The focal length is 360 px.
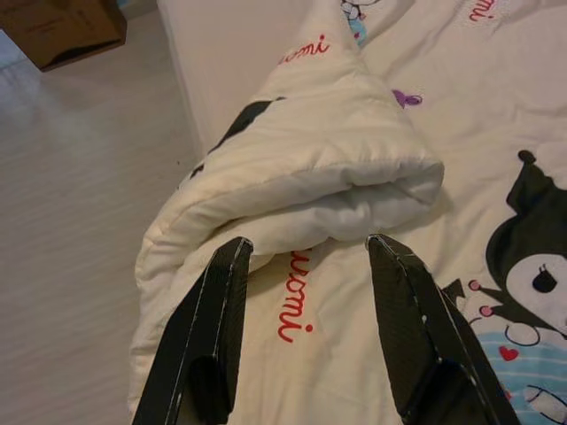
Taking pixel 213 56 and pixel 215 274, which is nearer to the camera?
pixel 215 274

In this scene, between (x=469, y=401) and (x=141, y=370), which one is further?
(x=141, y=370)

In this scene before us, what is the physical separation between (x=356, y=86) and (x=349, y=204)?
166 millimetres

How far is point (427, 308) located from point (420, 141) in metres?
0.318

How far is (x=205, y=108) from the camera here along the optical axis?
64.0 centimetres

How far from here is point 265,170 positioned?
0.350 meters

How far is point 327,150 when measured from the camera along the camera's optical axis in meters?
0.353

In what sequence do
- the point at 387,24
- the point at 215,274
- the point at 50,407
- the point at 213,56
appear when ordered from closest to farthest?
the point at 215,274
the point at 387,24
the point at 213,56
the point at 50,407

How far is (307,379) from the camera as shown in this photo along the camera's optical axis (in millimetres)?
337

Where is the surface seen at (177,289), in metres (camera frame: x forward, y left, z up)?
(0.365, 0.108, -0.075)

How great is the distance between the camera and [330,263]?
39.4 centimetres

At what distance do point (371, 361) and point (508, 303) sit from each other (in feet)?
0.470

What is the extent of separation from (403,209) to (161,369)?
1.161 ft

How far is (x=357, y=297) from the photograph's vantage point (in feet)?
1.223

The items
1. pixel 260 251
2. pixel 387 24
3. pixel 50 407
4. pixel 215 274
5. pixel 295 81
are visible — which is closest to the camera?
pixel 215 274

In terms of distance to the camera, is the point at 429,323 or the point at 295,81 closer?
the point at 429,323

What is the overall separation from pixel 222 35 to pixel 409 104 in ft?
1.361

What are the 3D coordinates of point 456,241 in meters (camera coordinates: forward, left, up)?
(0.392, -0.183, -0.029)

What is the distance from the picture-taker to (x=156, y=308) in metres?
0.373

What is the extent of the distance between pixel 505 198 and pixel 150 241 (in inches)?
15.52

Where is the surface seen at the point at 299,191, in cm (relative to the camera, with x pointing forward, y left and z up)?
(35.2, -1.3, 2.2)

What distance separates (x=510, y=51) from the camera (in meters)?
0.542

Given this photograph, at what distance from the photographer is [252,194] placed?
0.351 m
